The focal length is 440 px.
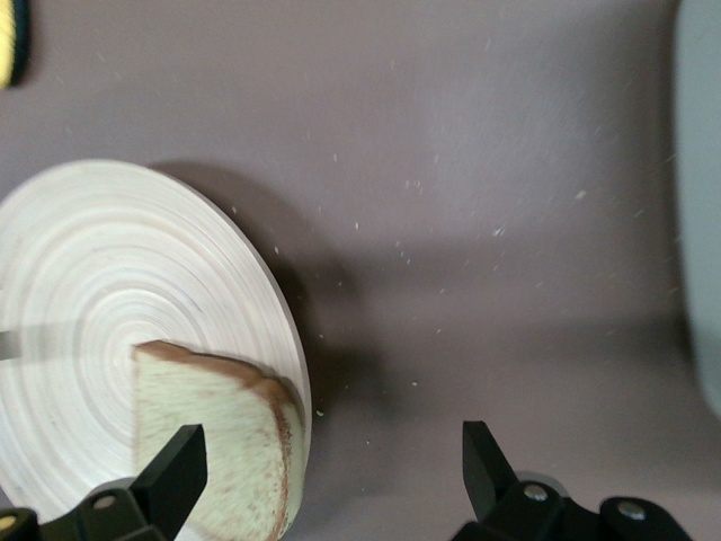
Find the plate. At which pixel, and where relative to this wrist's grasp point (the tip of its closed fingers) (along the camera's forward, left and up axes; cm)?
(101, 282), offset (16.6, 18.8, 5.2)

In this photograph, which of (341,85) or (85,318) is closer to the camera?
(341,85)

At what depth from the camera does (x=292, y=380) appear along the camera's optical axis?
270 mm

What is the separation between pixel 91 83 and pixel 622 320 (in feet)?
1.274

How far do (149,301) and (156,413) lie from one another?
3.15 inches

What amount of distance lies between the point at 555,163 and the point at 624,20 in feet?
0.245

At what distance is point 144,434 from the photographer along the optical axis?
309 mm

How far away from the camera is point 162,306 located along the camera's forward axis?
0.316 metres

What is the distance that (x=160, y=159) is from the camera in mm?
311

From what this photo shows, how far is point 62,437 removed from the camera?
0.361 metres

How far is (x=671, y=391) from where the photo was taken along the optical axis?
23.7cm

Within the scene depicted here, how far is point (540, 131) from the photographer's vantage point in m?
0.236

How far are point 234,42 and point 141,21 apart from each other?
7.6 centimetres

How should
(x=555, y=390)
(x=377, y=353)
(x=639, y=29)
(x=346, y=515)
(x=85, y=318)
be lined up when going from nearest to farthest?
(x=639, y=29)
(x=555, y=390)
(x=377, y=353)
(x=346, y=515)
(x=85, y=318)

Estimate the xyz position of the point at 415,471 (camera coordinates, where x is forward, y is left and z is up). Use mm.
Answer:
(289, -35, -133)

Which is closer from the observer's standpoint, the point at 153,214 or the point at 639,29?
the point at 639,29

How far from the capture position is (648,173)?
223 millimetres

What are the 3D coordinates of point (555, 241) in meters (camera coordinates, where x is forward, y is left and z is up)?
(0.242, -0.108, 0.017)
